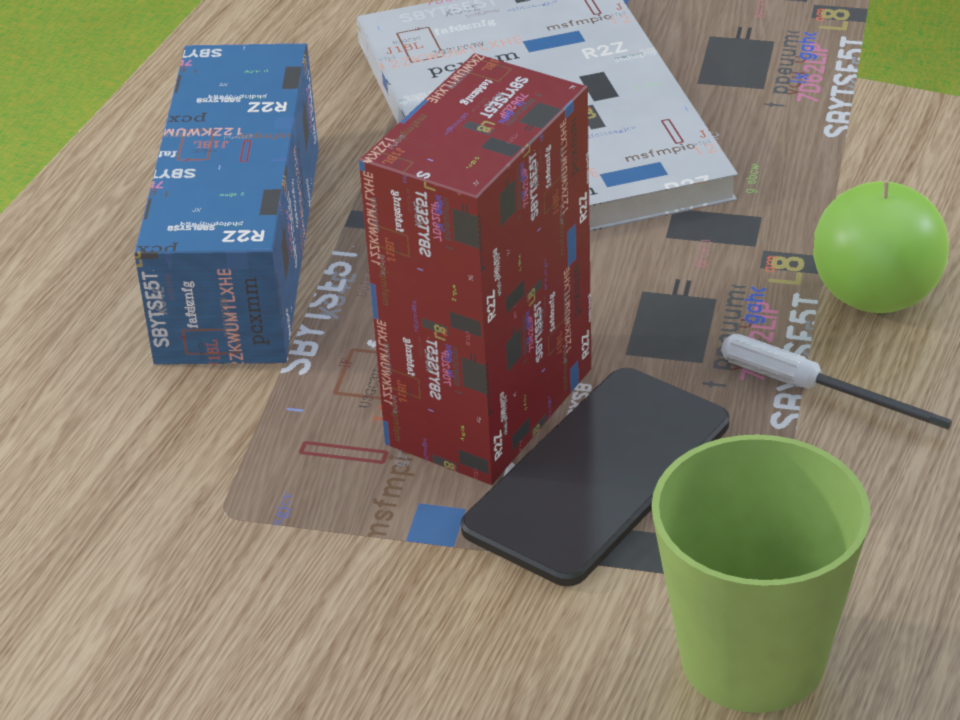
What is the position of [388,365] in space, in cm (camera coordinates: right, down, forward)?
(-4.4, 0.3, 111.0)

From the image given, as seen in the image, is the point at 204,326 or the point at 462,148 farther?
the point at 204,326

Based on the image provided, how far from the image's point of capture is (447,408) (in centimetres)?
110.5

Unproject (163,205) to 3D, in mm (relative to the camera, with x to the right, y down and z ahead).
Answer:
(-163, -79, 1185)

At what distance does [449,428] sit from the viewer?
1.113m

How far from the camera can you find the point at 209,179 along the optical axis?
120.1 cm

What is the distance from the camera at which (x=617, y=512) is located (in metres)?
1.093

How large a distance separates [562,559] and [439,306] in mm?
131

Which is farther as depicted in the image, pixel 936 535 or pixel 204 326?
pixel 204 326

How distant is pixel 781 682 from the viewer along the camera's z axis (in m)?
0.990

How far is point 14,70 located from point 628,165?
4.931ft

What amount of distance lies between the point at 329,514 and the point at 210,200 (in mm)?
186

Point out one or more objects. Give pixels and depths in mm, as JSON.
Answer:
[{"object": "cup", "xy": [758, 535], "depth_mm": 1029}, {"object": "screwdriver", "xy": [810, 375], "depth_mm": 1158}]

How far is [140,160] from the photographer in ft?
4.421

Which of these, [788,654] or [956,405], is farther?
[956,405]

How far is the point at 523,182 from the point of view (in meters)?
1.046

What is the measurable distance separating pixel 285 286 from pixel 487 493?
0.173m

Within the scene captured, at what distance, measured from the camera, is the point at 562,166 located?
1.077 meters
